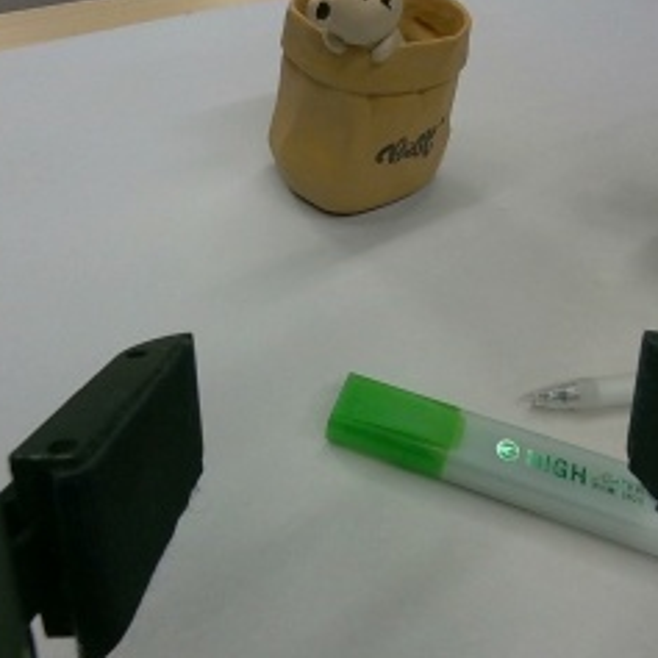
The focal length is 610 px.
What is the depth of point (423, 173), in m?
0.280
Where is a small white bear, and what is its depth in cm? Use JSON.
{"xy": [370, 29], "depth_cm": 21.0}
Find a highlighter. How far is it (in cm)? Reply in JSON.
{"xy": [415, 431], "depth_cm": 19.1}
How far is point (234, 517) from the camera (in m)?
0.179
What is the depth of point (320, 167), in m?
0.257
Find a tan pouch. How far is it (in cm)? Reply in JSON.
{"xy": [362, 109], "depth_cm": 23.7}
